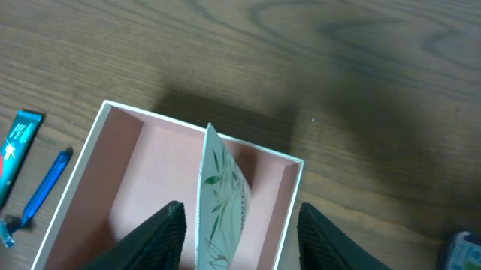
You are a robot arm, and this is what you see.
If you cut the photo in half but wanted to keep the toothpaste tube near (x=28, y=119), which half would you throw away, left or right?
right
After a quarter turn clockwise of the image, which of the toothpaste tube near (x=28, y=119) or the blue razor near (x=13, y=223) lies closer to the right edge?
the toothpaste tube
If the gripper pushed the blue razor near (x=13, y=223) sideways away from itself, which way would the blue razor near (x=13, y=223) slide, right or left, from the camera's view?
left
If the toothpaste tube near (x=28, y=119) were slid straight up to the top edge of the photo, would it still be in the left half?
yes
